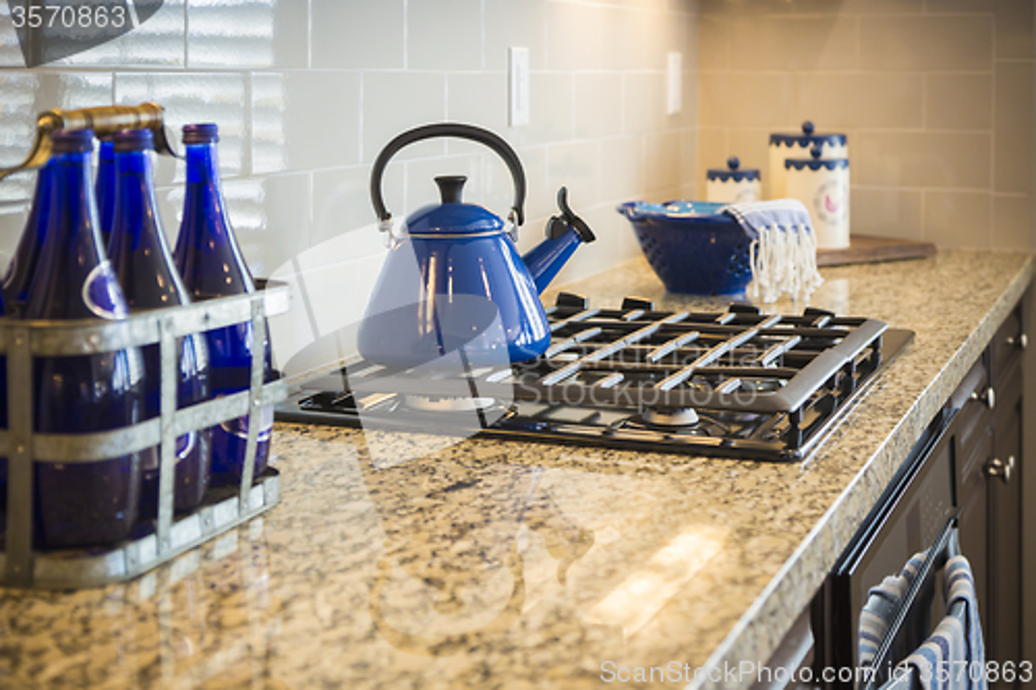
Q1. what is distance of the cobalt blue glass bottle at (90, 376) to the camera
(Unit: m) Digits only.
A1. 1.14

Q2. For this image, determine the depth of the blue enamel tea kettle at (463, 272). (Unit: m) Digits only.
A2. 1.54

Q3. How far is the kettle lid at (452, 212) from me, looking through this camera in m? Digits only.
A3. 1.57

